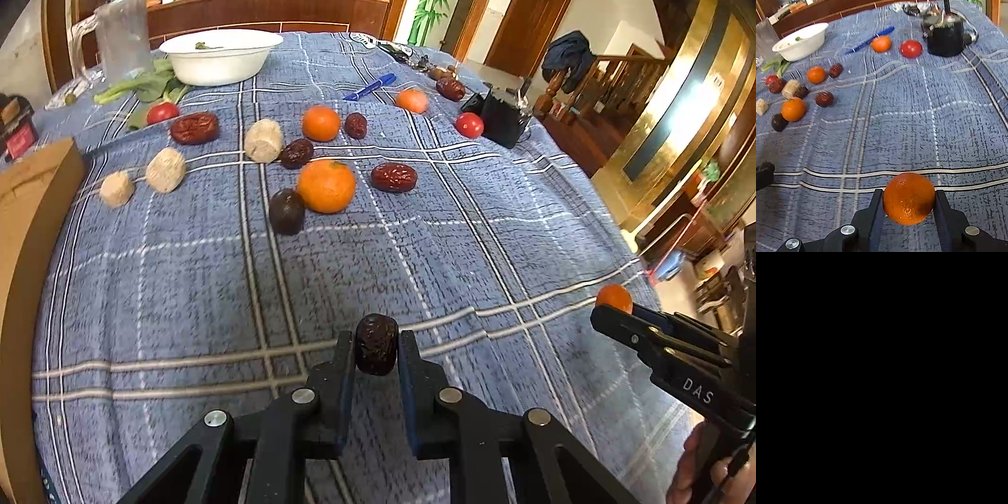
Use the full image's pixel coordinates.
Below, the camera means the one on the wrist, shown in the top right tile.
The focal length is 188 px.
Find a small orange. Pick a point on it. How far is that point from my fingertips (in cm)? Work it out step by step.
Where the fingertips would meet: at (909, 197), depth ≈ 12.9 cm
Small orange: at (909, 199), depth ≈ 10.2 cm
Ahead = object depth − fingertip depth = 10.2 − 12.9 = -2.7 cm
Right of the fingertips ≈ 0.0 cm
Down from the fingertips ≈ -0.6 cm
Total distance = √(ahead² + right² + down²) = √((-2.7)² + 0.0² + (-0.6)²) = 2.8 cm
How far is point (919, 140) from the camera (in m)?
0.170
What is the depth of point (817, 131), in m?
0.209
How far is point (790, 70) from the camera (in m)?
0.344
